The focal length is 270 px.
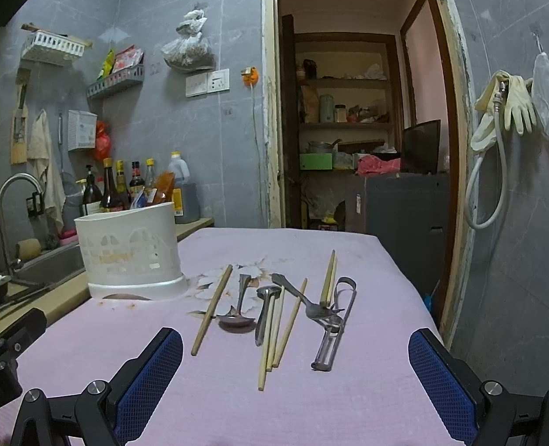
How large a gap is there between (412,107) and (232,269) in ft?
6.314

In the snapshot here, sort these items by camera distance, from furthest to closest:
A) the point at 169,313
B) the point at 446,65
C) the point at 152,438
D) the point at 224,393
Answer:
the point at 446,65, the point at 169,313, the point at 224,393, the point at 152,438

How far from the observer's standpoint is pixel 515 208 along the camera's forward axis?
0.622 m

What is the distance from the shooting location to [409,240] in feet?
4.009

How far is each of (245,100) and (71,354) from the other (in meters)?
0.887

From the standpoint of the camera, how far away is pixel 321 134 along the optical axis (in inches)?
82.47

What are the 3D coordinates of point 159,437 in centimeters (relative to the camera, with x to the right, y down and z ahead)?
(-8.3, 14.2, 12.8)

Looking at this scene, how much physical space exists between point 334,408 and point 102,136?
3.910 feet

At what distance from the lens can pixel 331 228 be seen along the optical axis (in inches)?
76.16

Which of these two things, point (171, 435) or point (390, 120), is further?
point (390, 120)

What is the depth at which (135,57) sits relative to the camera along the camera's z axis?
0.846 m

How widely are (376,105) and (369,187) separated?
1187 millimetres

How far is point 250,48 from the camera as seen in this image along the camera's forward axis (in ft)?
2.746

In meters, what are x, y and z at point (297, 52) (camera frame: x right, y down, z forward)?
(0.174, -1.497, 2.009)

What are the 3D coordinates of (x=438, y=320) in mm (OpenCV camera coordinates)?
(725, 420, 979)

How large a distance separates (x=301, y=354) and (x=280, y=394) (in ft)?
0.178

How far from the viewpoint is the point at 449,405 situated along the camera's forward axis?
5.8 cm

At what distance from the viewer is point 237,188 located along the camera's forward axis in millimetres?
947

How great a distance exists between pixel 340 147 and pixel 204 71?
4.617 ft

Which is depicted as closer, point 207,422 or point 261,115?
point 207,422

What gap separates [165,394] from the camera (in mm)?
172

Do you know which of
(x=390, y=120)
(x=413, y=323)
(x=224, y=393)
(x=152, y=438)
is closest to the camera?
(x=152, y=438)

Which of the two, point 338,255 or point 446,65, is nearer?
point 338,255
